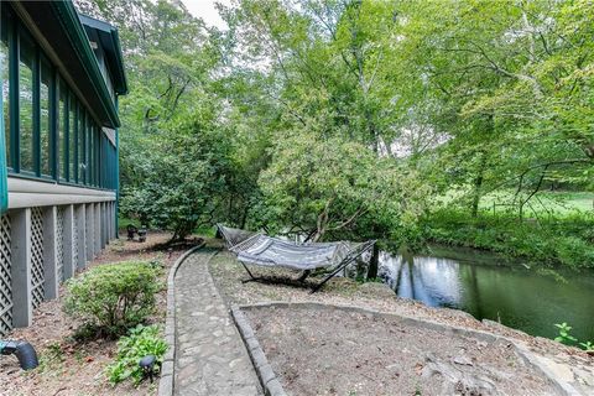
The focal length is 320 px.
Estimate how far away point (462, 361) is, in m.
3.470
